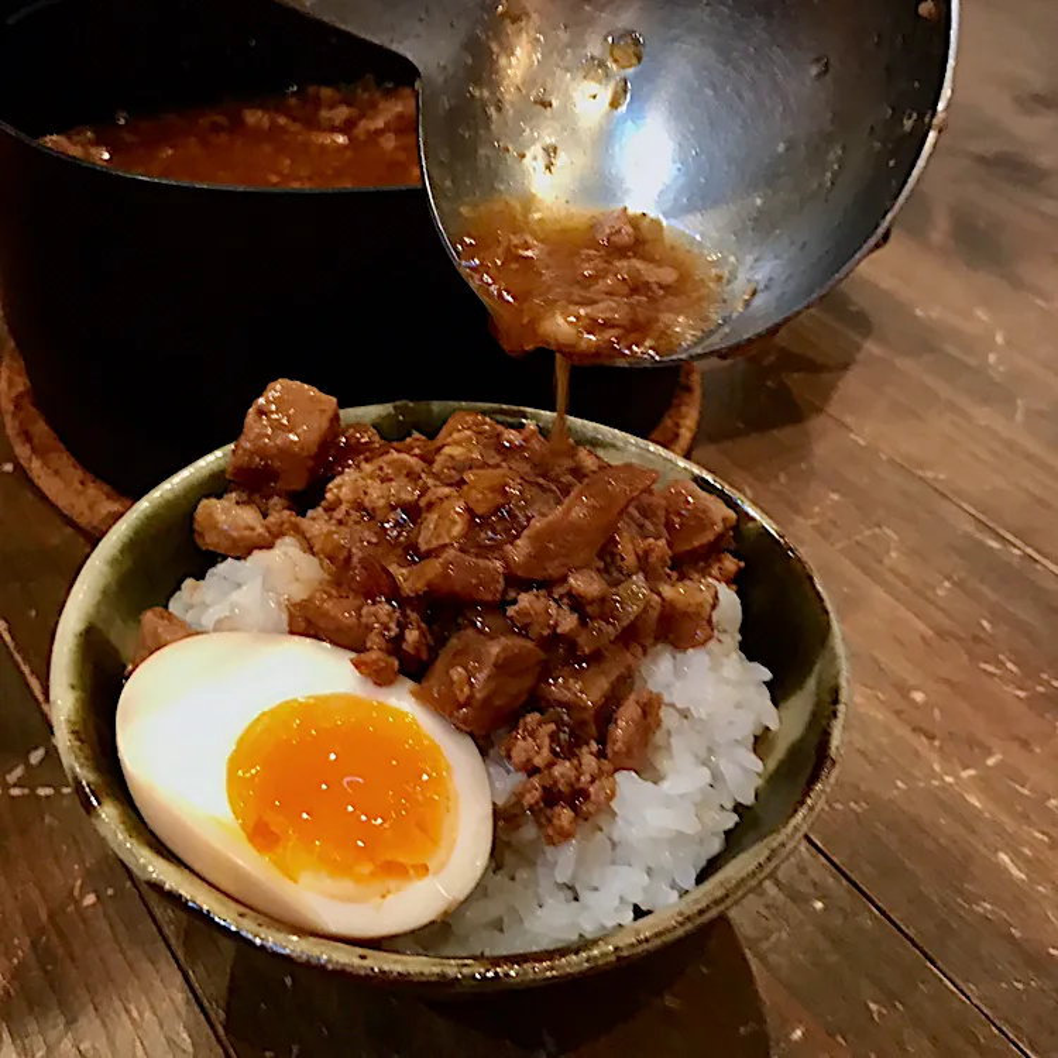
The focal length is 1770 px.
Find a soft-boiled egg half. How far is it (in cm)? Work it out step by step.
Location: (303, 782)
Edge pixels: (126, 689), (478, 875)
Size in pixels = √((478 − 126)² + (875 − 689)²) = 398 px
Actual size ≈ 5.9 cm
Depth = focal length × actual size / size in pixels = 1770 × 5.9 / 398 = 26.2 cm
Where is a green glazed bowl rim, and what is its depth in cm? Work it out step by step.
Location: (388, 959)
Edge pixels: (55, 717), (811, 818)
Size in pixels = √((811 − 55)² + (818 − 717)²) = 763 px
Actual size ≈ 10.7 cm
Depth = focal length × actual size / size in pixels = 1770 × 10.7 / 763 = 24.8 cm
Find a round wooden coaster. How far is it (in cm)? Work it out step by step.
Location: (107, 504)
Edge pixels: (17, 453), (700, 414)
Size in pixels = √((700 − 17)² + (453 − 414)²) = 684 px
Actual size ≈ 14.8 cm
Depth = focal length × actual size / size in pixels = 1770 × 14.8 / 684 = 38.3 cm
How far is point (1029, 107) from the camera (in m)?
0.55
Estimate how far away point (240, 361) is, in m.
0.34
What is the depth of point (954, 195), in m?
0.50
